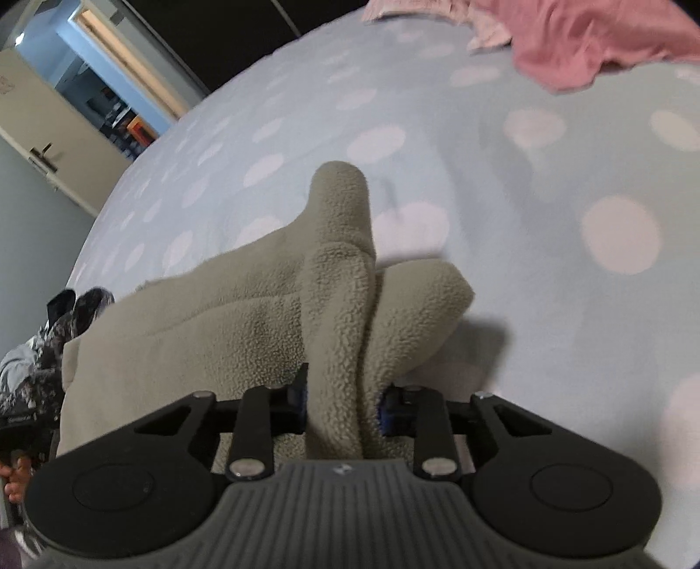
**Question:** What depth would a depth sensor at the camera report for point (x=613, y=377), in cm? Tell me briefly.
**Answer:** It's 15.2 centimetres away.

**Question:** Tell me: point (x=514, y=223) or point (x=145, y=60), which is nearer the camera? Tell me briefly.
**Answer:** Point (x=514, y=223) is closer.

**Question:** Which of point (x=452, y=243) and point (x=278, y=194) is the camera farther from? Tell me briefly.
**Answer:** Point (x=278, y=194).

